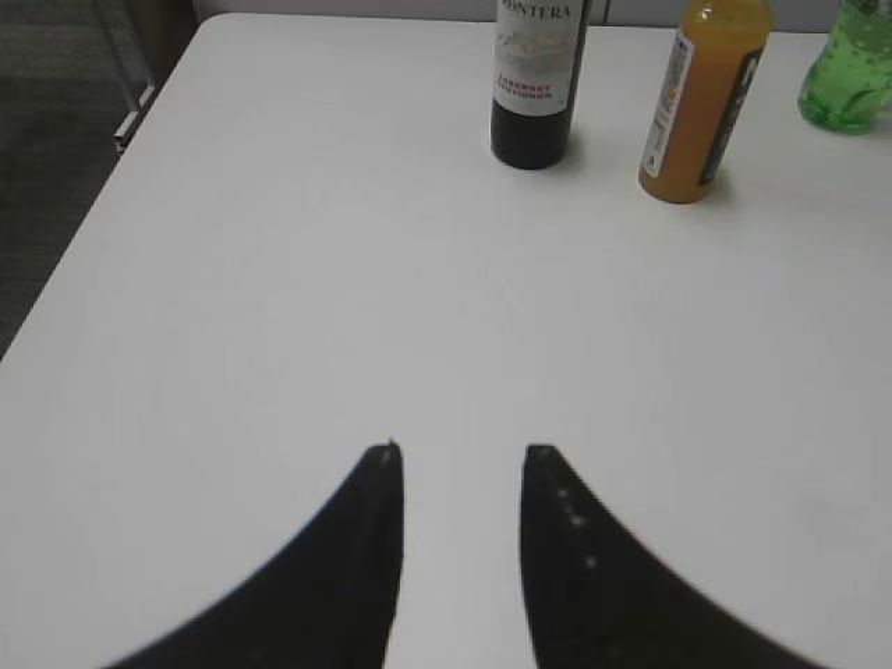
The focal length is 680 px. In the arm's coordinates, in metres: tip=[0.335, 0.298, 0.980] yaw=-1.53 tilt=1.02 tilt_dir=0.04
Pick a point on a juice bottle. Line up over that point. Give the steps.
Juice bottle: at (722, 34)
Going straight down, the gripper lands: below the picture
Gap right in the picture ≈ 0.146 m
Gap up in the picture ≈ 0.311 m
Picture right, in the arm's axes = (cos(yaw), sin(yaw)) = (cos(-1.53), sin(-1.53)) = (0.041, -0.999)
Picture up, in the arm's axes = (-sin(yaw), cos(yaw)) = (0.999, 0.041)
Move = gap right × picture right + gap up × picture up = 0.146 × (0.041, -0.999) + 0.311 × (0.999, 0.041) = (0.317, -0.133) m
New position = tip + move = (0.335, 0.298) + (0.317, -0.133) = (0.652, 0.165) m
Length of the move = √(0.317² + (-0.133)²) = 0.344 m
Lined up to begin with (within 0.02 m)? 0.344 ≥ 0.02, so no
